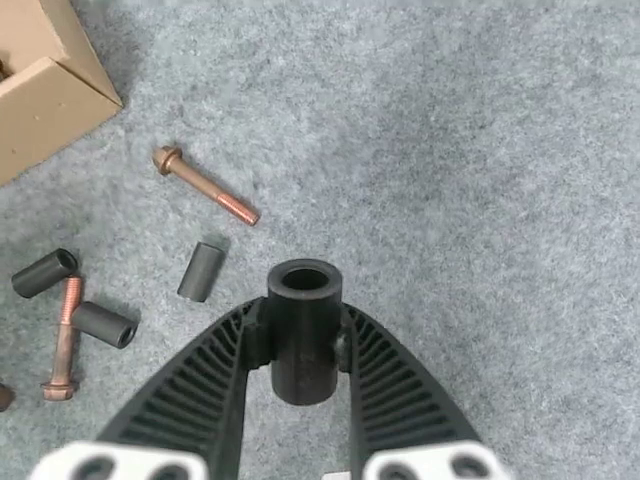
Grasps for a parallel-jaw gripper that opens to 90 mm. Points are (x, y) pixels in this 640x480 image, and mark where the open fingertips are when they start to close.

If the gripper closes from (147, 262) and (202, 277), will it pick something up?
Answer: No

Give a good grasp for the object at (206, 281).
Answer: [[177, 261], [233, 283]]

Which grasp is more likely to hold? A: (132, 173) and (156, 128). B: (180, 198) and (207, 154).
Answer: B

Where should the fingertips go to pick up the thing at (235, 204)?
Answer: [[197, 210], [223, 166]]

